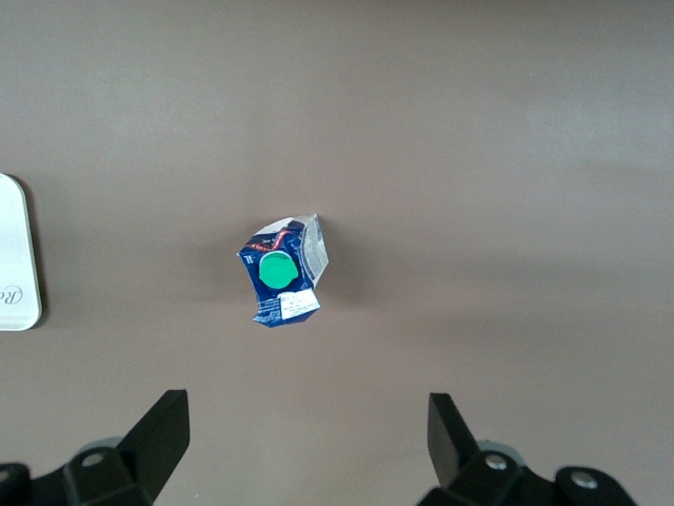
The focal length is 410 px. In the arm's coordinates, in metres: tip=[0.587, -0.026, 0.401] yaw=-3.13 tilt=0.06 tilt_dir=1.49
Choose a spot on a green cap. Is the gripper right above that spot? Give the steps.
Green cap: at (279, 271)
Spot straight below the gripper: (330, 247)
Gap right in the image ≈ -0.043 m
Gap up in the image ≈ 0.008 m (measured in the arm's xy plane; from this camera angle, the point appears below the landing spot)
Image right, in the arm's axes = (cos(yaw), sin(yaw)) = (cos(-3.13), sin(-3.13)) = (-1.000, -0.012)
Image up, in the arm's axes = (-sin(yaw), cos(yaw)) = (0.012, -1.000)
Move = gap right × image right + gap up × image up = -0.043 × (-1.000, -0.012) + 0.008 × (0.012, -1.000) = (0.043, -0.007) m
Goal = tip + move = (0.587, -0.026) + (0.043, -0.007) = (0.630, -0.033) m
Distance to move = √(0.043² + (-0.007)²) = 0.044 m
Lined up (within 0.02 m)? 0.044 ≥ 0.02, so no
